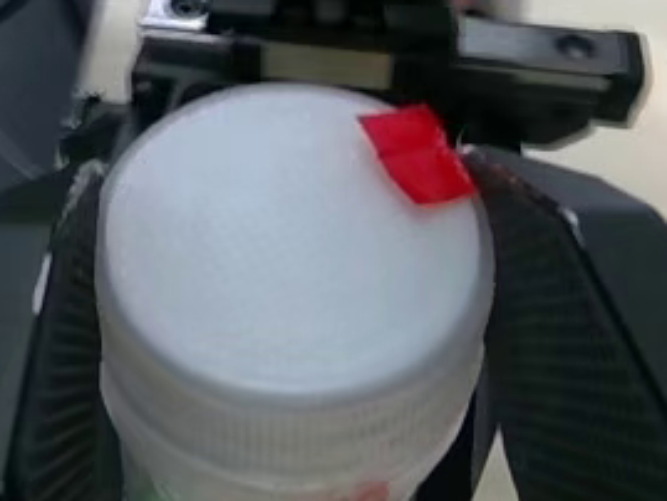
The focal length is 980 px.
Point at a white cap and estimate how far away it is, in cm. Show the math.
Position in the image: (298, 311)
Endpoints: (100, 306), (487, 306)
Span in pixels = 487 - 100 = 387 px
Actual span ≈ 3.4 cm
Depth = focal length * actual span / span in pixels = 980 * 3.4 / 387 = 8.6 cm
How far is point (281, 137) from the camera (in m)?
0.10
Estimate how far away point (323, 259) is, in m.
0.09
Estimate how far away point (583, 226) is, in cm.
7.3
